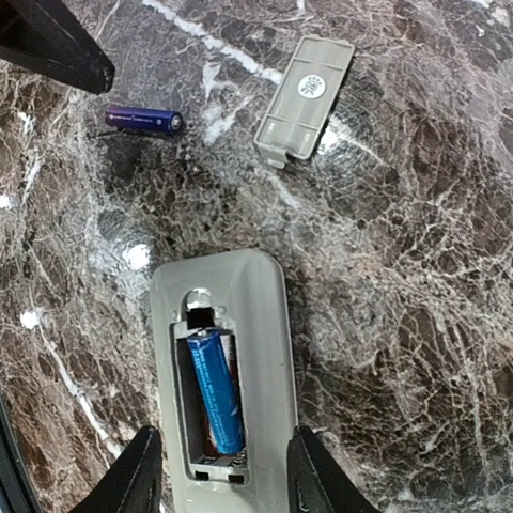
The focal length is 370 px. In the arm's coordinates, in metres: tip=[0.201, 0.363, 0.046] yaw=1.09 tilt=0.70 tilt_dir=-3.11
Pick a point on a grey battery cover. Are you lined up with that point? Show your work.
Grey battery cover: pixel (306, 96)
Spot straight below the gripper: (244, 428)
Error right in the image ≈ 0.022 m
Error up in the image ≈ 0.118 m
Image right, in the arm's axes = (cos(yaw), sin(yaw)) = (cos(1.09), sin(1.09)) = (0.462, 0.887)
Image up, in the arm's axes = (-sin(yaw), cos(yaw)) = (-0.887, 0.462)
Move = error right × image right + error up × image up = 0.022 × (0.462, 0.887) + 0.118 × (-0.887, 0.462) = (-0.095, 0.074) m
Goal = tip + move = (0.201, 0.363) + (-0.095, 0.074) = (0.106, 0.437) m
Distance to move = √((-0.095)² + 0.074²) = 0.120 m
Lined up (within 0.02 m)? 0.120 ≥ 0.02, so no
